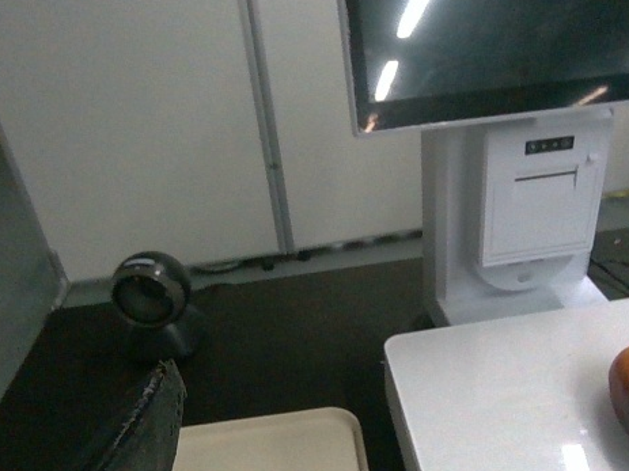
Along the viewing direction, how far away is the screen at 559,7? 429mm
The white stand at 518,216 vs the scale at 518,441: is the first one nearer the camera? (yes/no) No
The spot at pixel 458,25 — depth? 431mm
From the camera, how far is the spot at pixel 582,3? 429mm
